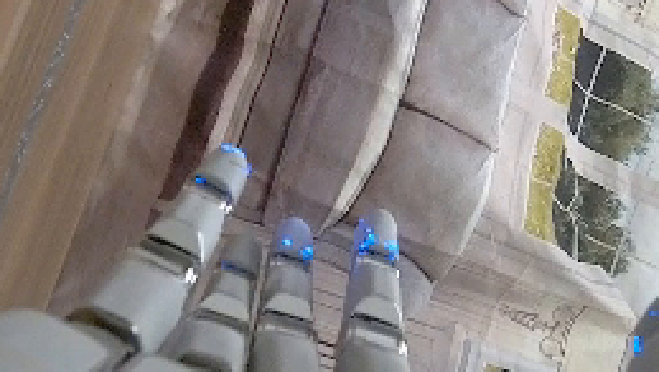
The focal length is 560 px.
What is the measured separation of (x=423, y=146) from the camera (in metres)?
0.711

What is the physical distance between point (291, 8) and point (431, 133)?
0.731 ft

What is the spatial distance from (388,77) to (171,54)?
26.5cm

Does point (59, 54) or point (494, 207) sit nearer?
point (59, 54)

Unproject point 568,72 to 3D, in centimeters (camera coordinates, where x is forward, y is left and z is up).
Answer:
(83.9, -35.1, 14.9)

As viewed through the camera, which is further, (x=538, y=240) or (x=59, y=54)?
(x=538, y=240)

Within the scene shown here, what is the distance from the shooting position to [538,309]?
31.40 inches

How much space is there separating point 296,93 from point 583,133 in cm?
47.6

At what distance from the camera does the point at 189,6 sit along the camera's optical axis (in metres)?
0.737

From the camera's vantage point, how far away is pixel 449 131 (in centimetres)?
72.5

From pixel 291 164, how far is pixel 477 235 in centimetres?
25.6

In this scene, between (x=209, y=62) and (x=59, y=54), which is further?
(x=209, y=62)

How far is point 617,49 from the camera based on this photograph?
907 millimetres

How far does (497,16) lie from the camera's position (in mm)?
789

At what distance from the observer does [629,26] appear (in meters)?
0.915

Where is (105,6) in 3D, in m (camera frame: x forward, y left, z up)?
(0.507, 0.189, 0.137)

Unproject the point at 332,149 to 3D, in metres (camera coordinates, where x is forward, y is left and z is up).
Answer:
(0.690, -0.004, 0.037)

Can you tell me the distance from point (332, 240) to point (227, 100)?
200 mm

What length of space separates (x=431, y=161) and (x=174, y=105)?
0.318m

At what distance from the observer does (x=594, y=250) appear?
0.846 metres

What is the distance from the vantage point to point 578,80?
881 millimetres
